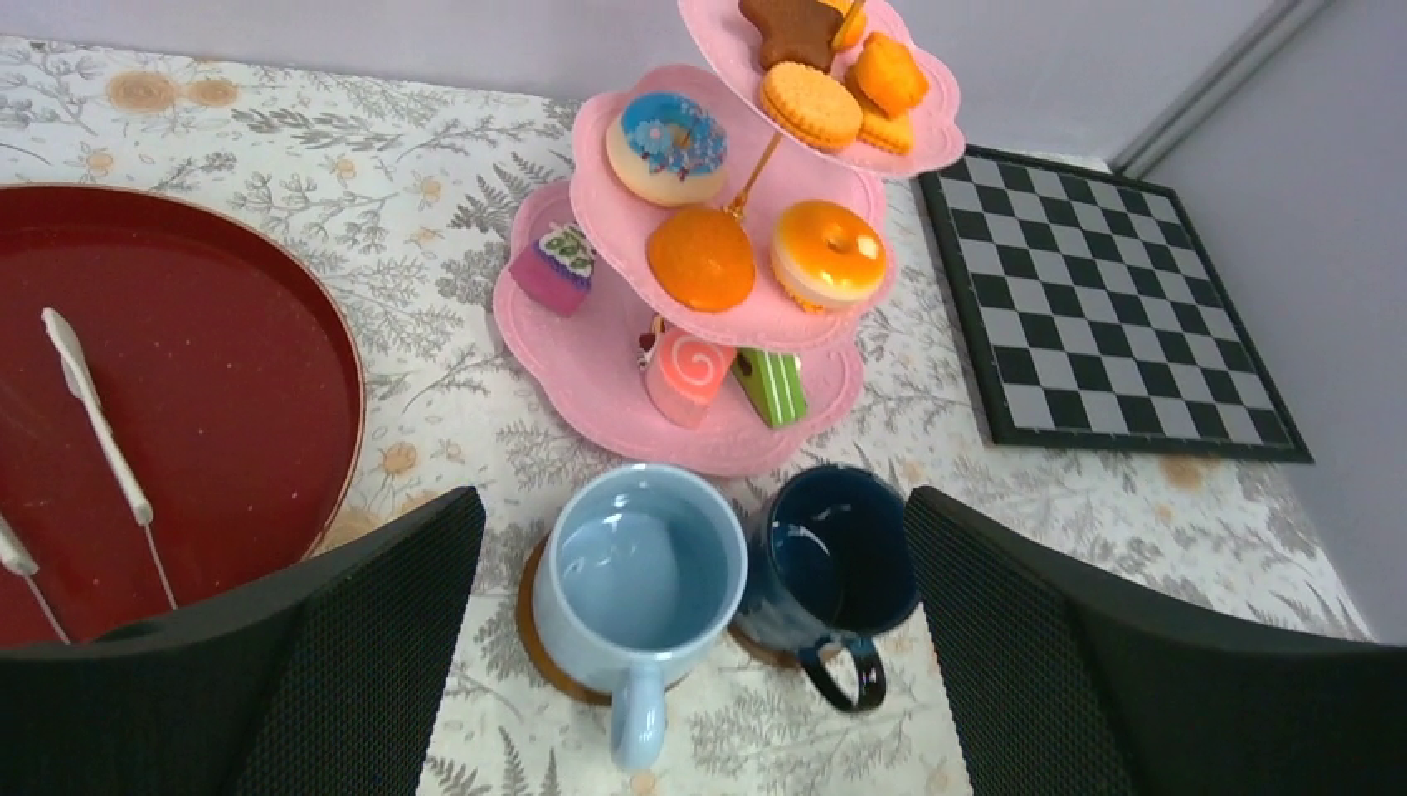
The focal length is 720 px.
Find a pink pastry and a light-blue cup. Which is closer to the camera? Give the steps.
Pink pastry: pixel (686, 372), depth ≈ 44.4 cm
Light-blue cup: pixel (642, 571), depth ≈ 40.0 cm
Comparison: 40.0 < 44.4
Closer: light-blue cup
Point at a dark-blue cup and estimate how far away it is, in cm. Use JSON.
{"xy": [828, 592], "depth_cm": 42.4}
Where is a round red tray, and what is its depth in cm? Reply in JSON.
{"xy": [208, 322], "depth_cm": 40.9}
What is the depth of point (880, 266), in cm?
40.0
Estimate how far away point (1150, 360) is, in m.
0.60
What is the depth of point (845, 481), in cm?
37.8
